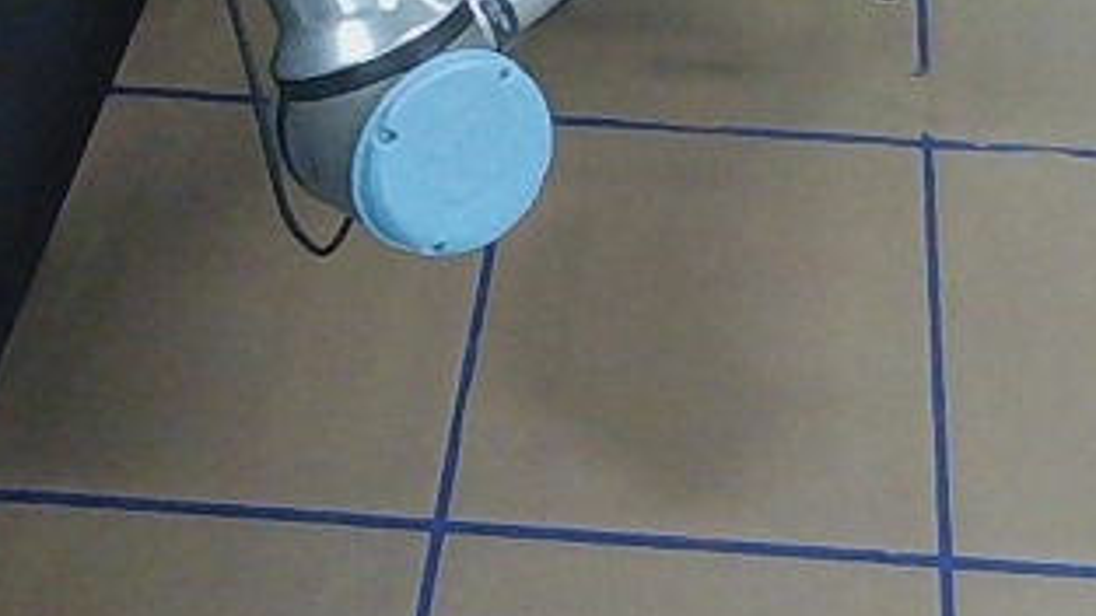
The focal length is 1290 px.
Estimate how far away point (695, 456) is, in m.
1.054
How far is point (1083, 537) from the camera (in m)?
1.018
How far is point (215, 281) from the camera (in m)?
1.148
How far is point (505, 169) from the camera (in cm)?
71.7
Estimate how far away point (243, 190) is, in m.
1.205
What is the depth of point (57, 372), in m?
1.095
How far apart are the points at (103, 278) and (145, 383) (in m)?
0.118
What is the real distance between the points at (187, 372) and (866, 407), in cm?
57.5
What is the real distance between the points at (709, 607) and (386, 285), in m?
0.399
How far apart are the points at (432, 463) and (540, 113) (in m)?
0.445
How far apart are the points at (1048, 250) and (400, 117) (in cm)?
69.8
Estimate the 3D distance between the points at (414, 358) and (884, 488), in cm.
40.9
